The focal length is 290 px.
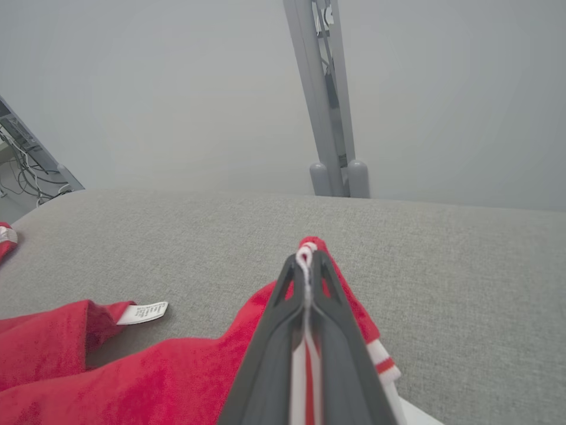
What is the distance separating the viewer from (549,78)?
0.351 meters

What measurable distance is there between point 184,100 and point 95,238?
1.241ft

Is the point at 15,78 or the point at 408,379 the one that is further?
the point at 15,78

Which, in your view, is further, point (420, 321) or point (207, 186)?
point (207, 186)

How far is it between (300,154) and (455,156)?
284mm

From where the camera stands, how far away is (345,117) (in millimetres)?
519

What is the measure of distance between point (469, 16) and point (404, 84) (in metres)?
0.111

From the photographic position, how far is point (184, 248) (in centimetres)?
29.0

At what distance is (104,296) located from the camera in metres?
0.262

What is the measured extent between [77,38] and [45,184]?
4.213 feet

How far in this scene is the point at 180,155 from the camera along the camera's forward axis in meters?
0.759

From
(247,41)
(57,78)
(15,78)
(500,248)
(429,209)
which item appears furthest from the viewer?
(15,78)

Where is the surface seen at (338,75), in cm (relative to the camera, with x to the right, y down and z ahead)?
(8.8, -21.8, 47.6)

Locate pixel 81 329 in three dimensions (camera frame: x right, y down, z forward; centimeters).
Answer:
(-11.4, 6.6, 16.5)

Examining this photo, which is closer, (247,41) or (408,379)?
(408,379)

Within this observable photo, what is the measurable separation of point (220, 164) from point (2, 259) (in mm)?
438

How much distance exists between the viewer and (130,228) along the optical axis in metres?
0.353

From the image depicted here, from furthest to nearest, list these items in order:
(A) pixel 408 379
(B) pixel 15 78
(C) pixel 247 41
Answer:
(B) pixel 15 78, (C) pixel 247 41, (A) pixel 408 379

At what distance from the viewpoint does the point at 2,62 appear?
787 millimetres

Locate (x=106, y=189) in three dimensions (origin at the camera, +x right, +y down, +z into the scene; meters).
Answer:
(-0.287, -0.037, 0.495)

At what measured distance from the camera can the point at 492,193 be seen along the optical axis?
486 millimetres

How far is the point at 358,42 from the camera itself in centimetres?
43.1

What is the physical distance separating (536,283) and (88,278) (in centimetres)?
37.3
